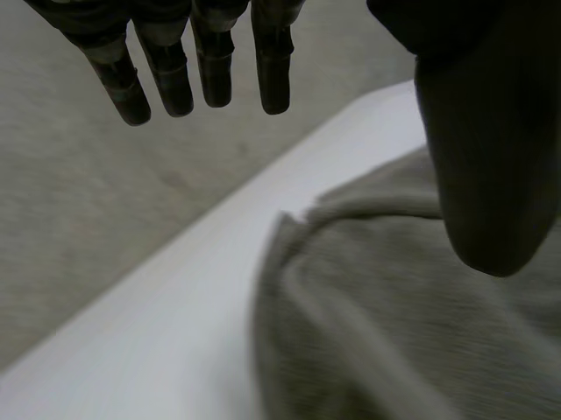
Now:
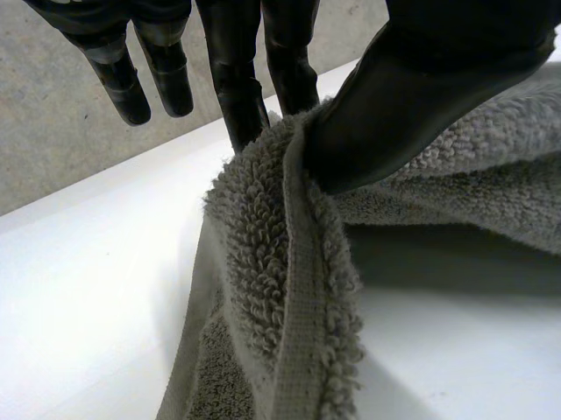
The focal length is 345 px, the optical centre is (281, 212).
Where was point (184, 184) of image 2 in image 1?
[184, 301]
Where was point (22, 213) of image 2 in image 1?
[13, 376]
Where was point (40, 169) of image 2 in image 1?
[26, 320]
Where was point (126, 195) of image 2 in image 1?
[127, 327]
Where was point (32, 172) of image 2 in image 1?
[18, 326]
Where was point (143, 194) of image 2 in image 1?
[144, 322]
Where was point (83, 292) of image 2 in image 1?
out of view
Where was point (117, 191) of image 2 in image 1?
[115, 324]
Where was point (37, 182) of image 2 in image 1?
[24, 335]
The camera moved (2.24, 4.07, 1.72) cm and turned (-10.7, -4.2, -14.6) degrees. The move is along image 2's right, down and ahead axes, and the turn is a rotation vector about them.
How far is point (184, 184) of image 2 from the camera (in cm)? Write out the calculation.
In image 1: (184, 301)
Lens distortion: small
Without the rotation = (184, 301) rotated by (10.7, 4.2, 14.6) degrees = (202, 212)
Disparity in y = 212 − 184 = 28 px
Pixels from centre = 212 − 212 = 0 px
Depth = (focal length × move down − pixels from centre × move ahead) ÷ disparity = (345 × 4.07 − 0 × 1.72) ÷ 28 = (1404.15 − 0) ÷ 28 = 1404.15 ÷ 28 = 50.1 cm
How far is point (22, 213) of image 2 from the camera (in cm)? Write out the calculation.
In image 1: (13, 376)
Lens distortion: small
Without the rotation = (13, 376) rotated by (10.7, 4.2, 14.6) degrees = (42, 236)
Disparity in y = 236 − 213 = 23 px
Pixels from centre = 236 − 212 = 24 px
Depth = (focal length × move down − pixels from centre × move ahead) ÷ disparity = (345 × 4.07 − 24 × 1.72) ÷ 23 = (1404.15 − 41.28) ÷ 23 = 1362.87 ÷ 23 = 59.3 cm
